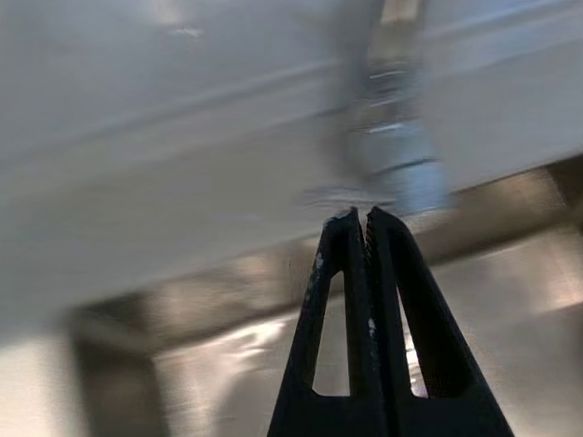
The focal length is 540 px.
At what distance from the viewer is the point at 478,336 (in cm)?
58.5

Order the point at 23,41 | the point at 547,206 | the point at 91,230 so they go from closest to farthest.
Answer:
the point at 23,41 → the point at 91,230 → the point at 547,206

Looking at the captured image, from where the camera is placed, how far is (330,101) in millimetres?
365

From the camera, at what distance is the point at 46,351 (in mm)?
330

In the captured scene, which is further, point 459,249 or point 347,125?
point 459,249

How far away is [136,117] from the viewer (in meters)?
0.327

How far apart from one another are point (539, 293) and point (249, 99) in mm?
428

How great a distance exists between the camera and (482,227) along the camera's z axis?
50.3 centimetres

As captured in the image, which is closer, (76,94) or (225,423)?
(76,94)

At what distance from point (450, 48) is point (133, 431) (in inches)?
15.65

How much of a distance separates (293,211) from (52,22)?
0.581 ft

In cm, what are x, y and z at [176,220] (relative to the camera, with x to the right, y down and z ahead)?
(-7.5, 0.2, 35.9)

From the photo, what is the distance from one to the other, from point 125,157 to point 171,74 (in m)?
0.080

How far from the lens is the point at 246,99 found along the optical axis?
1.125ft

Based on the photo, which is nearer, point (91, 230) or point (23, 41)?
point (23, 41)

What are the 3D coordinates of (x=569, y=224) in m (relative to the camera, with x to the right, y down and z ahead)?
(0.290, 0.006, 0.551)

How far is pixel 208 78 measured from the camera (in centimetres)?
31.4

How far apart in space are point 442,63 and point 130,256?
25.0 cm

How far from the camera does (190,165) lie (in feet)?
1.210

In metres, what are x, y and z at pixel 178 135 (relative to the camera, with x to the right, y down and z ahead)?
(-0.072, -0.052, 0.355)

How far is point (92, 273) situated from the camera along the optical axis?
1.135 feet

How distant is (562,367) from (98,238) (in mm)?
494

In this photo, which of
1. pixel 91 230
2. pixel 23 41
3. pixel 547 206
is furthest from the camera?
pixel 547 206
